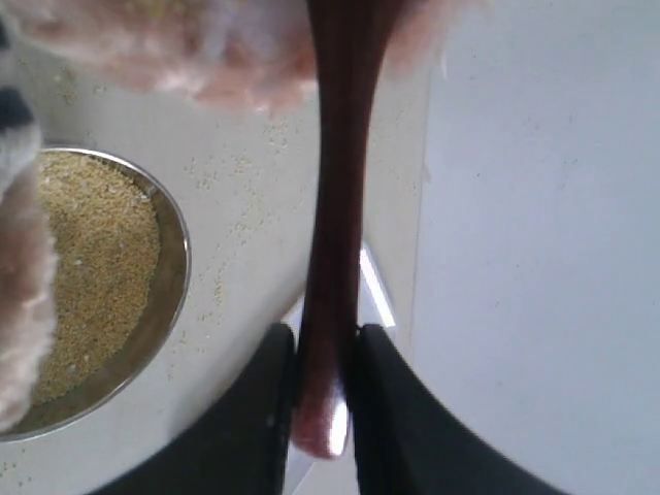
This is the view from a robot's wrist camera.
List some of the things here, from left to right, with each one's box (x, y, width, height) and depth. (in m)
metal bowl: [0, 146, 191, 296]; 0.287 m
pink fluffy plush: [0, 22, 56, 409]; 0.104 m
clear plastic object: [283, 243, 114, 252]; 0.579 m

